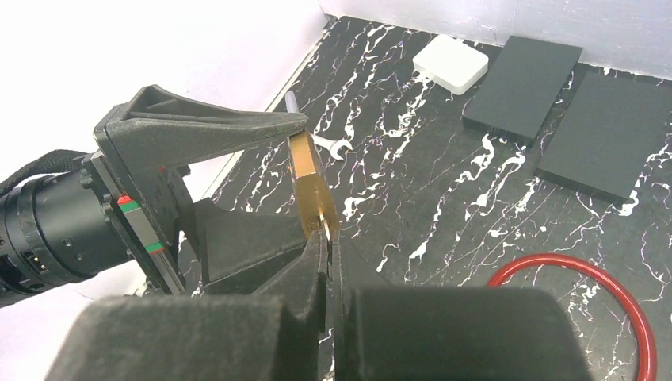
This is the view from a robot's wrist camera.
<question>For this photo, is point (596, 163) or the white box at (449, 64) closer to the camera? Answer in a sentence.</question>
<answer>Pretty sure it's point (596, 163).</answer>
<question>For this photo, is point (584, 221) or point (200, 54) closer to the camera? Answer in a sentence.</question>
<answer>Pretty sure it's point (584, 221).</answer>
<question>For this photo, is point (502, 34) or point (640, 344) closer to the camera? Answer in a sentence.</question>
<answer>Pretty sure it's point (640, 344).</answer>
